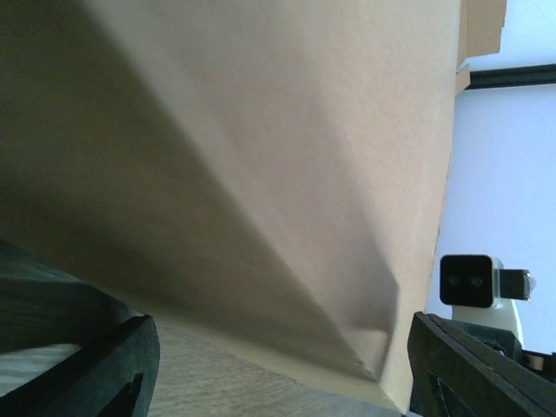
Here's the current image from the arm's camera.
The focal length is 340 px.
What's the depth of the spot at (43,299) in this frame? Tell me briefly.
Approximately 78 millimeters.
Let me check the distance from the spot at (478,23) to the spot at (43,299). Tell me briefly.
~795 millimeters
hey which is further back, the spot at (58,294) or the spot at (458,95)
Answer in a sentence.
The spot at (458,95) is more distant.
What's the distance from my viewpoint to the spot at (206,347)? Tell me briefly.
Depth: 129 millimeters.
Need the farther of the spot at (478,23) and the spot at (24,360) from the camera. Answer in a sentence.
The more distant is the spot at (478,23).
